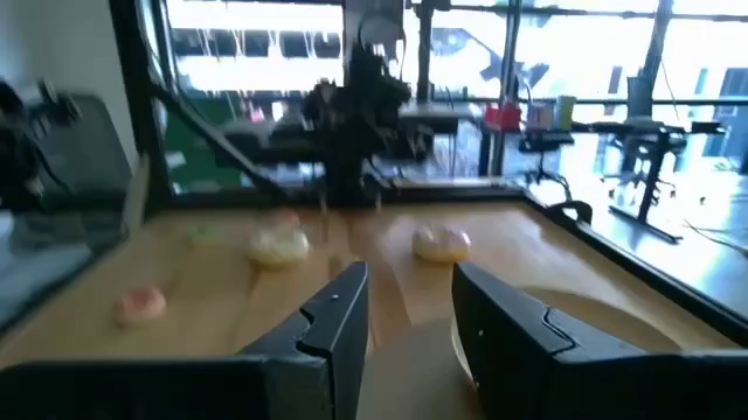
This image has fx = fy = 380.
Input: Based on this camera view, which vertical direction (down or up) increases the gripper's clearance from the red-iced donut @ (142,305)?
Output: up
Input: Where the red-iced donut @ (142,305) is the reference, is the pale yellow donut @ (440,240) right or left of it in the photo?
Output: right
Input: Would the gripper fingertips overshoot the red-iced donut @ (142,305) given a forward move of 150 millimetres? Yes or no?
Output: No.
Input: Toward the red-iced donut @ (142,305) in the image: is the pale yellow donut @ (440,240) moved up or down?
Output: down
